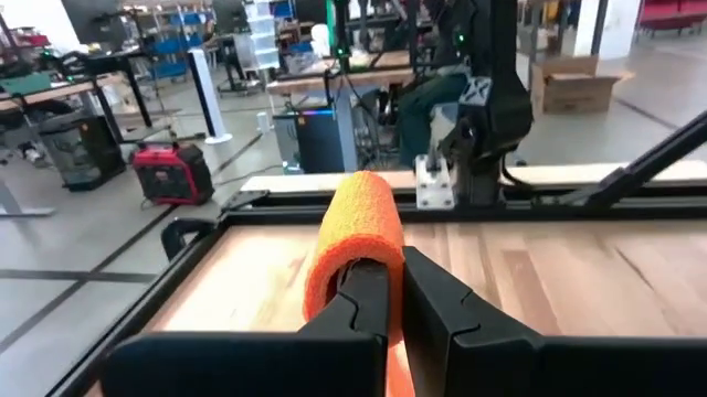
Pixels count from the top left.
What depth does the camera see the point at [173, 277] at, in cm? It's roughly 43.0 centimetres from the lens.
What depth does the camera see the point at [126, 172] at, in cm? I'd estimate 348.8 centimetres.
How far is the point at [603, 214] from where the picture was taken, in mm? That's 447 millimetres.
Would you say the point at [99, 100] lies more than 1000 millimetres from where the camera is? yes
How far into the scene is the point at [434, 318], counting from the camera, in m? It's about 0.067 metres away.
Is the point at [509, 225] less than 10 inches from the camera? no
